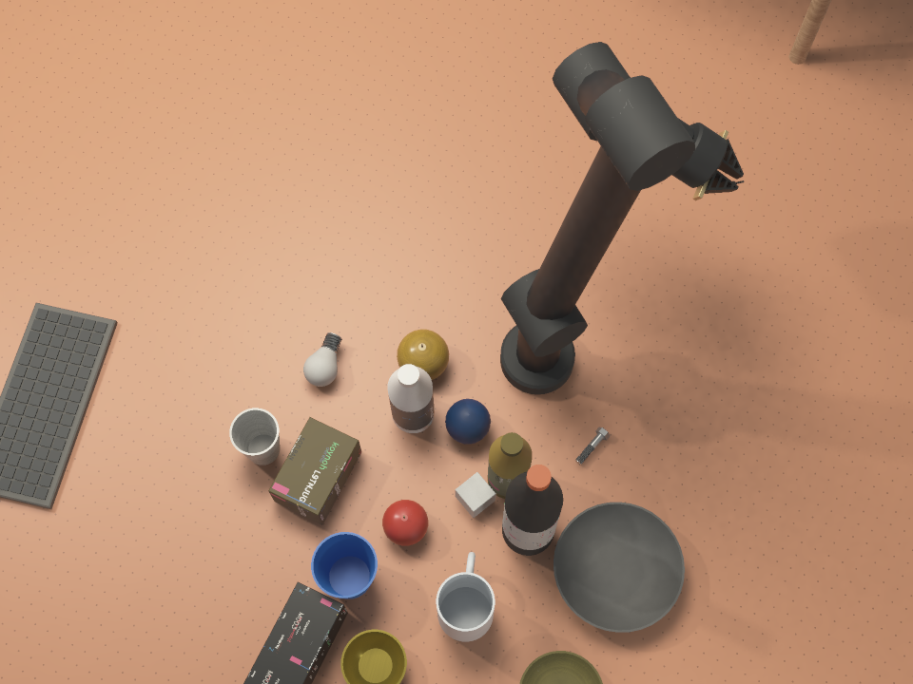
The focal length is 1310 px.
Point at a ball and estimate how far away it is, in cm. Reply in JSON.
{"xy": [468, 421], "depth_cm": 188.3}
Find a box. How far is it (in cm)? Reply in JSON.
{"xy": [316, 470], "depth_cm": 186.1}
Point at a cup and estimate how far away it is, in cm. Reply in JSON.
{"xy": [256, 435], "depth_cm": 193.9}
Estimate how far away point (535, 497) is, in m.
1.65
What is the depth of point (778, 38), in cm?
218.5
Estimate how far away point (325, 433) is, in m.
1.88
